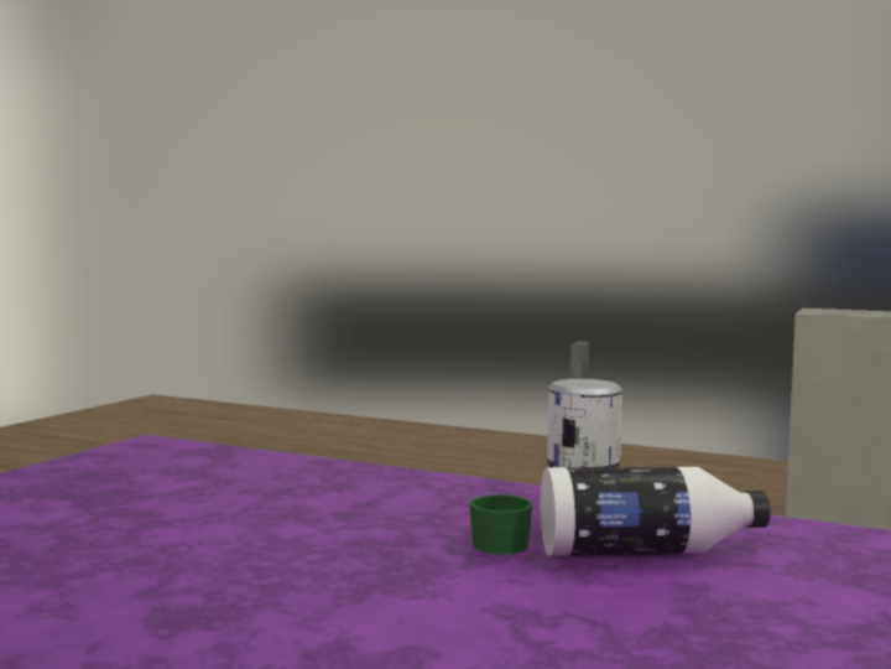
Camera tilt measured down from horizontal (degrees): 6 deg
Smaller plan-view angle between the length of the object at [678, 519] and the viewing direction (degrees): 86 deg
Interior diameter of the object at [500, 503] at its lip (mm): 45 mm
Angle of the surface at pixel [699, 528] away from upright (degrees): 8 deg
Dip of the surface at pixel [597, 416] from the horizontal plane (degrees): 90 deg
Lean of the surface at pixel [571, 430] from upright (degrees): 0 deg
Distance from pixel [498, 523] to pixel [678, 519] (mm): 141 mm
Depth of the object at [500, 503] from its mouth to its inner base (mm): 34 mm
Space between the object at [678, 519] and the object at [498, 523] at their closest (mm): 9 mm
